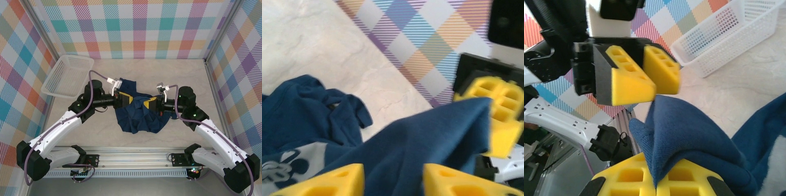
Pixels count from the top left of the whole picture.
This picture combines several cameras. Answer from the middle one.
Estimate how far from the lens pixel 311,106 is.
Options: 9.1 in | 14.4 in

14.4 in

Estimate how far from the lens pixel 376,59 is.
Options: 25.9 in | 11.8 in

25.9 in

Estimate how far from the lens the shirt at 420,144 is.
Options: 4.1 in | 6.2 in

4.1 in

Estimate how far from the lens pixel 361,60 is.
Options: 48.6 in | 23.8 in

23.8 in

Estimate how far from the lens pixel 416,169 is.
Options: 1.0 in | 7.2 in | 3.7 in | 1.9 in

3.7 in

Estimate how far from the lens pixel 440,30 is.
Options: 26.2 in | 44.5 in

26.2 in

